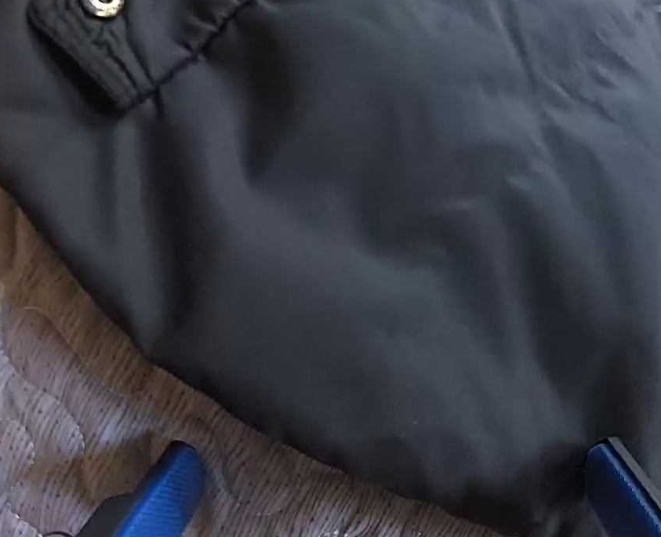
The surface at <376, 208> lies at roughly 0.103 m from the camera.
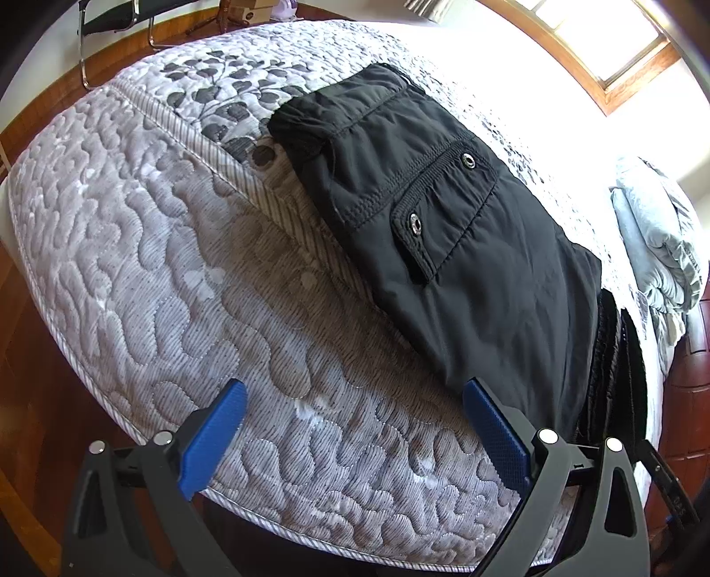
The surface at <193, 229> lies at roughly 0.233 m from the camera.
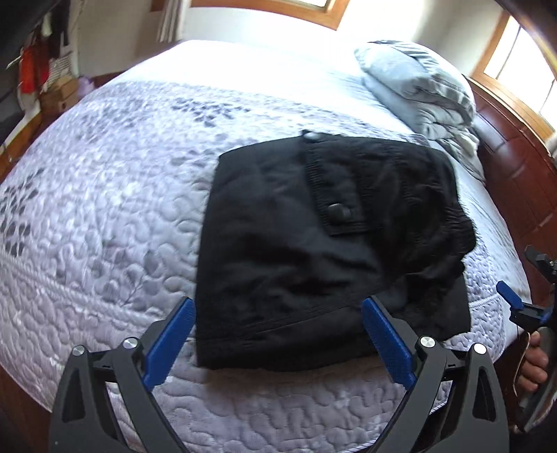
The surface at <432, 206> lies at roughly 0.149 m from the camera.
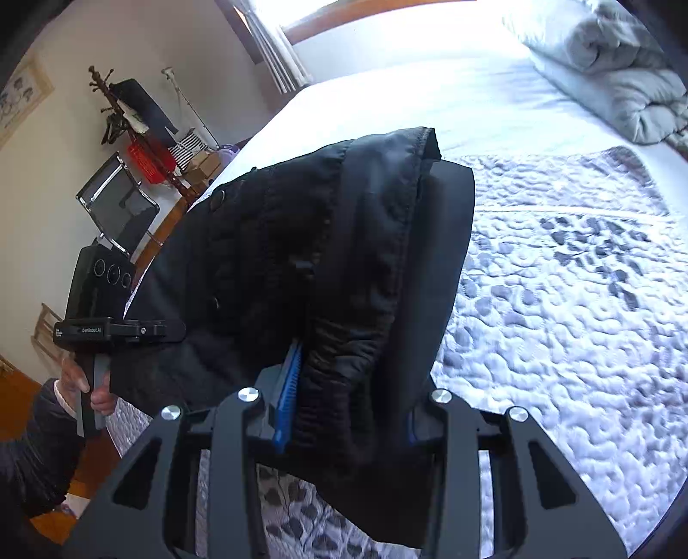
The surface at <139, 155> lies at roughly 1.359 m from the camera.
